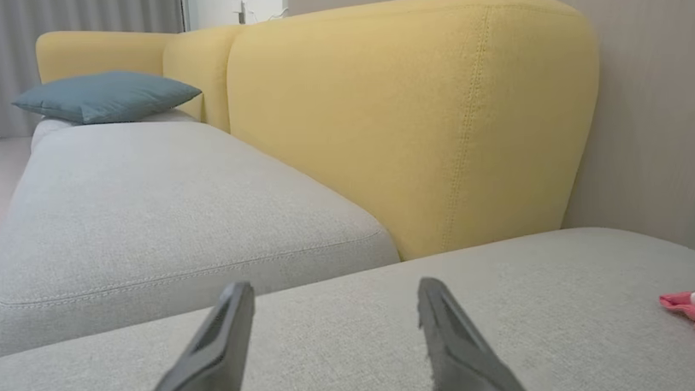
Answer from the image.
Which is at a greater distance from the camera, the yellow backrest at x=409, y=109 or the point at x=260, y=238? Reply in plain English.
Ranking the yellow backrest at x=409, y=109 and the point at x=260, y=238 by depth, the farther comes out as the yellow backrest at x=409, y=109.

Which is at a greater distance from the camera, the point at x=78, y=355 or the point at x=455, y=239? Reply in plain English.
Ranking the point at x=78, y=355 and the point at x=455, y=239 by depth, the farther comes out as the point at x=455, y=239.

Which is at a greater distance from the camera, the point at x=61, y=17 or the point at x=645, y=172? Reply in plain English.
Ranking the point at x=61, y=17 and the point at x=645, y=172 by depth, the farther comes out as the point at x=61, y=17.

Which is at a greater distance from the camera, the point at x=67, y=2 or the point at x=385, y=310? Reply in plain English.
Ranking the point at x=67, y=2 and the point at x=385, y=310 by depth, the farther comes out as the point at x=67, y=2.

What is the Euclidean distance between the point at x=455, y=239 and the yellow backrest at x=409, y=109? Reply in plain English.
The 3D distance between the point at x=455, y=239 and the yellow backrest at x=409, y=109 comes to 210 millimetres.

